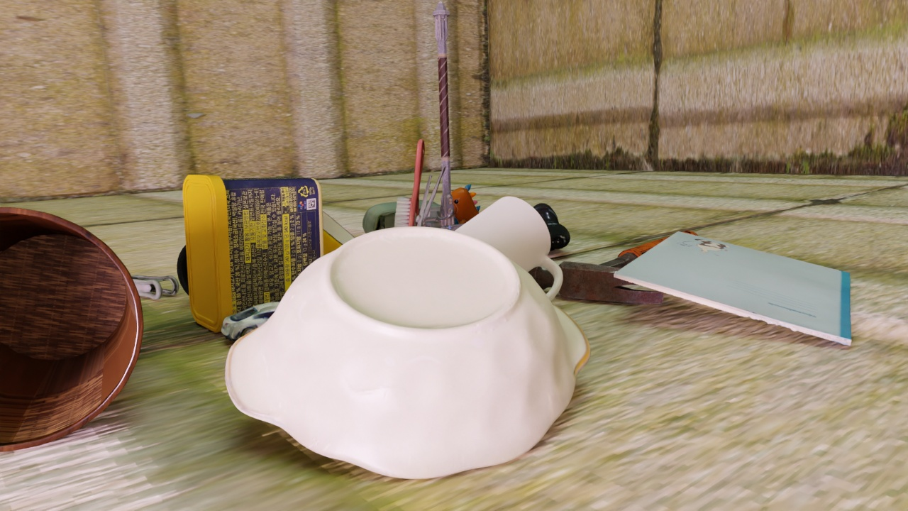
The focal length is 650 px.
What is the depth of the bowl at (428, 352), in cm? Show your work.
Edge pixels: (228, 350), (589, 350)
Physical span ~ 20.9 cm
Span in the image = 589 - 228 = 361 px
Depth = focal length * physical span / span in the image = 650 * 20.9 / 361 = 37.6 cm
